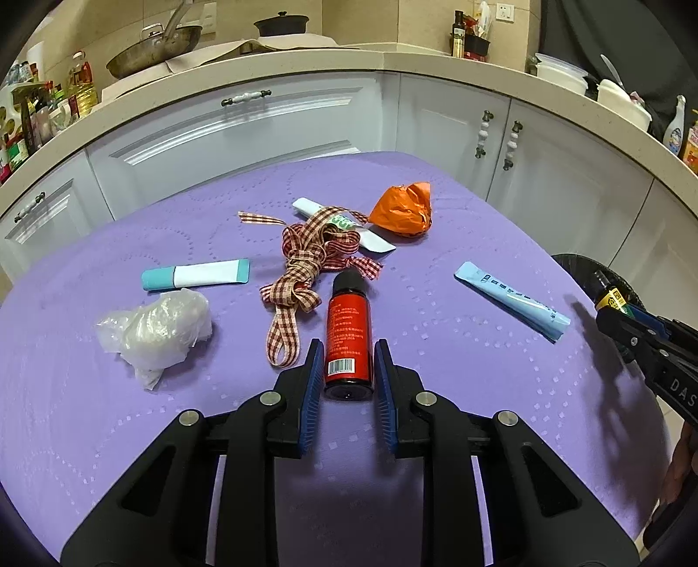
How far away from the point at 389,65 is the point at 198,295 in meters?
0.792

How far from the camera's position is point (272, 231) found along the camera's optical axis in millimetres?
219

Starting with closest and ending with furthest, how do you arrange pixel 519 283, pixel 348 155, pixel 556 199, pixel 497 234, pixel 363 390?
pixel 363 390
pixel 519 283
pixel 497 234
pixel 348 155
pixel 556 199

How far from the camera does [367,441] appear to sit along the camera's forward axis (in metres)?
0.111

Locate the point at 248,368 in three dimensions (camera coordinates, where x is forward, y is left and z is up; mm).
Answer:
(135, 56, -47)

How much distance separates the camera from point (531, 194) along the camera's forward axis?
0.480 meters

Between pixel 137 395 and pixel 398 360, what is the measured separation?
0.160 meters

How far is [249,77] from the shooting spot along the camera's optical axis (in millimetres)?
443

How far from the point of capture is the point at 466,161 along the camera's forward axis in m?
0.586

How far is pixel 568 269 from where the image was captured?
12.70 inches

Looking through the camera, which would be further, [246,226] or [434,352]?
[246,226]

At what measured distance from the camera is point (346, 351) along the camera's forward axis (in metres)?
0.118

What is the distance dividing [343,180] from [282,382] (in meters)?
0.240

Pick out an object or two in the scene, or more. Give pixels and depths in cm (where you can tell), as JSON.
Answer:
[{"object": "crumpled clear bag", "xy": [157, 327]}, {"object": "checked ribbon", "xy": [305, 261], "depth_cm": 16.2}, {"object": "red bottle", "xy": [347, 331], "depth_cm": 12.6}, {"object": "light blue tube", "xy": [510, 299], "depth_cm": 15.3}, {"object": "white tube", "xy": [374, 240], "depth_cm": 19.5}, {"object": "purple tablecloth", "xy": [458, 371], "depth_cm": 13.3}]

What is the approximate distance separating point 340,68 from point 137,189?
59.0 cm

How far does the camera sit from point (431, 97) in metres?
0.559

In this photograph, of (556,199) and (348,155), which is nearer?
(348,155)

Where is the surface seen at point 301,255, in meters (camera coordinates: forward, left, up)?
(0.164, 0.031, 0.017)
